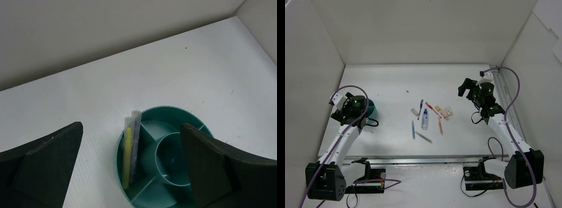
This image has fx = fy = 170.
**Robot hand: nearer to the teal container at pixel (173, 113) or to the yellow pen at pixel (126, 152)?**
the yellow pen

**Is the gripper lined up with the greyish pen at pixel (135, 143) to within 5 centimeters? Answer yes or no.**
no

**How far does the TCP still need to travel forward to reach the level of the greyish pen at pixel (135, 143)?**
2.0 centimeters

